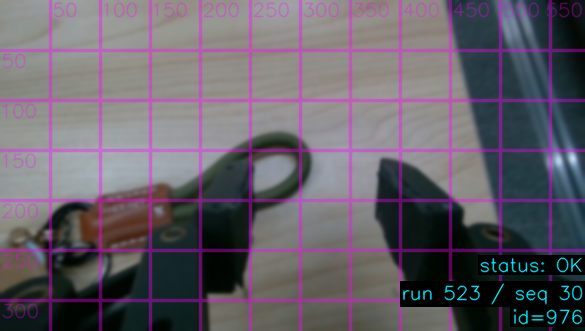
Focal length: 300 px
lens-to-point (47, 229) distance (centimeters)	12.7
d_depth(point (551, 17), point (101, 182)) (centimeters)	80.1
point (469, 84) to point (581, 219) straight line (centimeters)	46.6
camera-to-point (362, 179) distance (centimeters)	14.3
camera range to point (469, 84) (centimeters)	88.3
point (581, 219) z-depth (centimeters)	80.0
